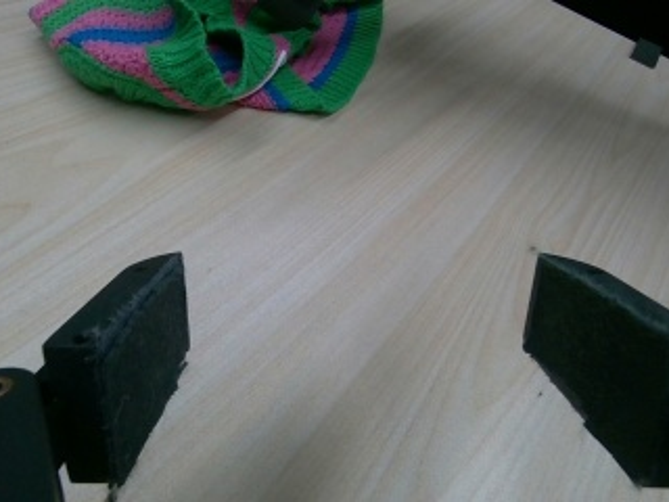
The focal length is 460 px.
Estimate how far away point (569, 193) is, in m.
0.240
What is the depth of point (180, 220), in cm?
17.9
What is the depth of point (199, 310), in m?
0.158
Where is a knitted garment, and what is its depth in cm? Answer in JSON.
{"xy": [189, 55], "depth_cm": 18.8}
